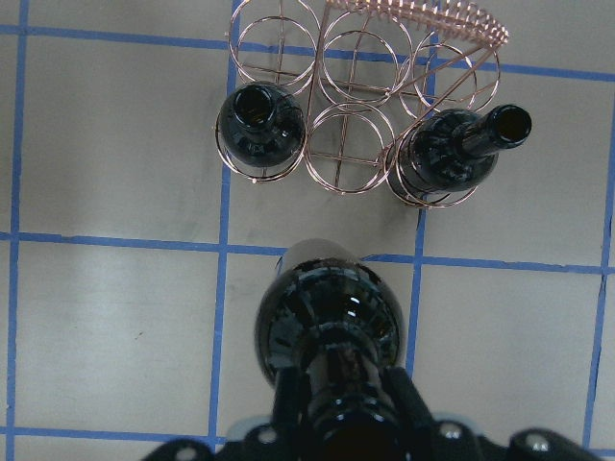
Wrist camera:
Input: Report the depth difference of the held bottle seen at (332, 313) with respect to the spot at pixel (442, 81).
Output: -34 cm.
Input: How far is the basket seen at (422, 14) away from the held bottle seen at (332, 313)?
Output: 17 cm.
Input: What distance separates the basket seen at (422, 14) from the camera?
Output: 24 cm.
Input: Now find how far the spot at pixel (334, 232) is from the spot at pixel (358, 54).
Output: 21 cm.
